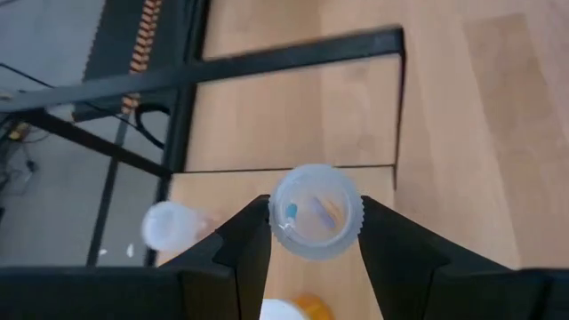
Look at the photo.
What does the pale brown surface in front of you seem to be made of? It seems to be made of wood.
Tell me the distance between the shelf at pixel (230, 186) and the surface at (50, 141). 2.065 metres.
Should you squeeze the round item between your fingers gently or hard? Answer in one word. Gently
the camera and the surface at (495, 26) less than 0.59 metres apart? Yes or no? Yes.
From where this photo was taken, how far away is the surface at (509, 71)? 0.249 metres.
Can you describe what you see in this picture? My dark gripper fingers are around a round, whitish object above a light wooden surface, with a black frame and a few other blurry items nearby.
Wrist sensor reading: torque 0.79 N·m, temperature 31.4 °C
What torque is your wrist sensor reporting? My wrist sensor is reporting a torque of 0.79 N·m.
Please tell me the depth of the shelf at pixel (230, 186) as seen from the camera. 0.248 metres.
